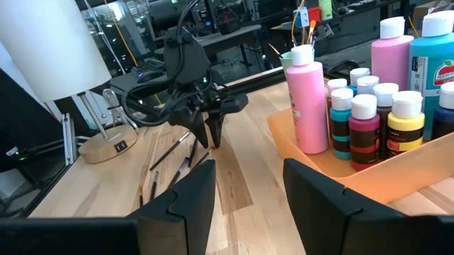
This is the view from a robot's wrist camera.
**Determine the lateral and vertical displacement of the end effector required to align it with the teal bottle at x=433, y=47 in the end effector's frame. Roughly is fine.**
23 cm right / 5 cm up

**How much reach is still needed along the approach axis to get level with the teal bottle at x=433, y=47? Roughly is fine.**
19 cm

